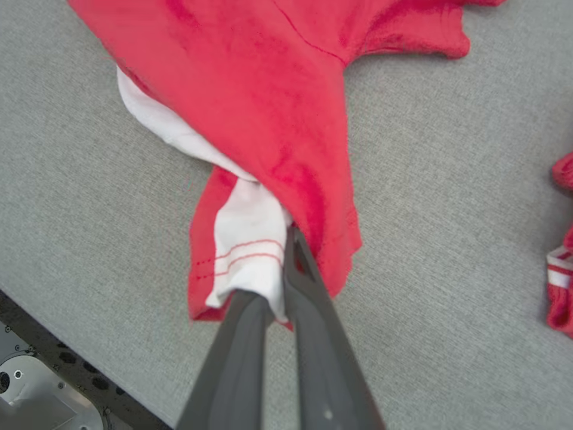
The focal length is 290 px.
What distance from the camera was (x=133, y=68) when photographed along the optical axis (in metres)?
0.151

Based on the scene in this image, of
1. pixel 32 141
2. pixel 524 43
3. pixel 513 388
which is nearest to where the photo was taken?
pixel 513 388

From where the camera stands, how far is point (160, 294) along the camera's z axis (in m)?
0.181

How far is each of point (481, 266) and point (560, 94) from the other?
141 mm

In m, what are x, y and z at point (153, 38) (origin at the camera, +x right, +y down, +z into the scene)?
(-0.076, -0.100, 0.159)

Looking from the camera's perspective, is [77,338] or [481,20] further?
[481,20]

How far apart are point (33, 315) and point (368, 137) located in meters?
0.252

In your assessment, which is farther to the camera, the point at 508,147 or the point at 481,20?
the point at 481,20

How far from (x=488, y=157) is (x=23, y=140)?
319mm

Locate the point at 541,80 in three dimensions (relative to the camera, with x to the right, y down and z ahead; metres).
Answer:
(0.180, -0.095, 0.210)

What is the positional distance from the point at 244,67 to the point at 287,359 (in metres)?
0.170

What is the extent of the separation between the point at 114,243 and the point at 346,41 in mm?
195

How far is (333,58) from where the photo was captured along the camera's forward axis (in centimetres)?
17.8

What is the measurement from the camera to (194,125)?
13.3 centimetres

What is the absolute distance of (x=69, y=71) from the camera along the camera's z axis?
19.8 cm

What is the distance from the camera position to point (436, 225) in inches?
7.28

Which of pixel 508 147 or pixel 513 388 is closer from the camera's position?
pixel 513 388

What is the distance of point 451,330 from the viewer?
0.177 m

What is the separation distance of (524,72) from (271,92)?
0.189 m

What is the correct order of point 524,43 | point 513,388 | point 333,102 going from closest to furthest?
point 333,102 < point 513,388 < point 524,43

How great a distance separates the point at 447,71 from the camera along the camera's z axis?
0.205m

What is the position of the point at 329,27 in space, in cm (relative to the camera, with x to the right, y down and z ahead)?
(2.6, -11.5, 17.9)

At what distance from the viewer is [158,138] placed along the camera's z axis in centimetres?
19.0
